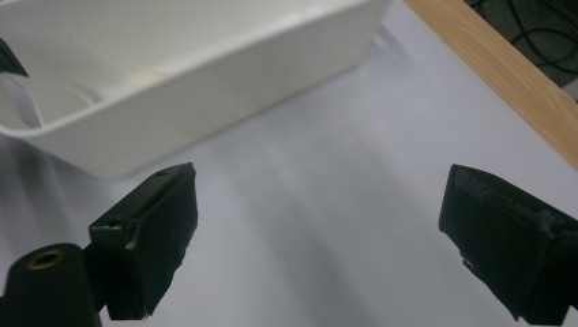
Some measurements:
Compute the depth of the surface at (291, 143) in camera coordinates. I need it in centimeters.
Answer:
approx. 26.2 cm
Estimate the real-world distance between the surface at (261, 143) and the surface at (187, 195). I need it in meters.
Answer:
approx. 0.178 m
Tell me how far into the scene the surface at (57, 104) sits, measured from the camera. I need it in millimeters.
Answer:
approx. 216 mm
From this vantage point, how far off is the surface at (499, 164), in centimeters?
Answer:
approx. 27.1 cm
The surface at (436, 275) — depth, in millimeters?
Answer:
approx. 229 mm
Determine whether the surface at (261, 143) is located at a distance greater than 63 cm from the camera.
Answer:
no
